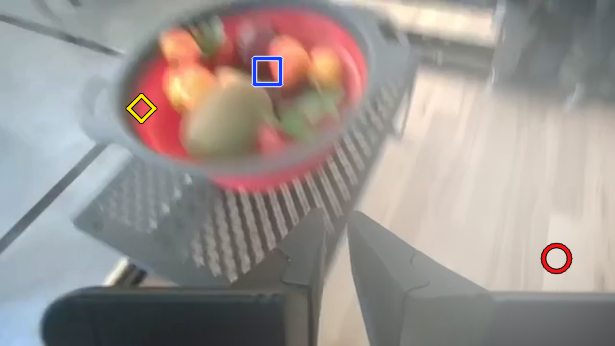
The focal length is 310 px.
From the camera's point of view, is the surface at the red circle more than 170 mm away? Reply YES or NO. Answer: YES
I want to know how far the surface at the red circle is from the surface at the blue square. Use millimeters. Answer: 362
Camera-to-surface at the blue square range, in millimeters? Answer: 265
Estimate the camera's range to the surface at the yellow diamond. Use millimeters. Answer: 244
